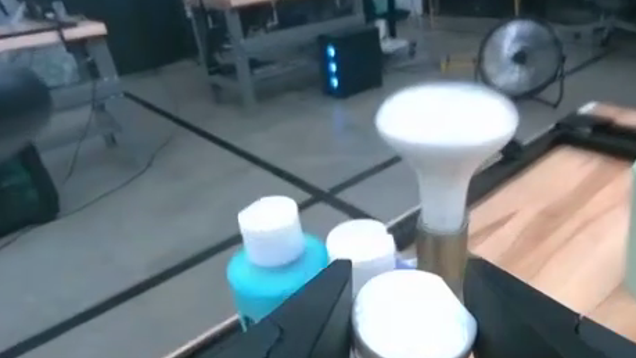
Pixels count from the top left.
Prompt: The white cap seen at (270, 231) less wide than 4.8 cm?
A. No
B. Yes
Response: B

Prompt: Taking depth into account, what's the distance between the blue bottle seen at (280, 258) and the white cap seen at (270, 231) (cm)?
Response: 1.5 cm

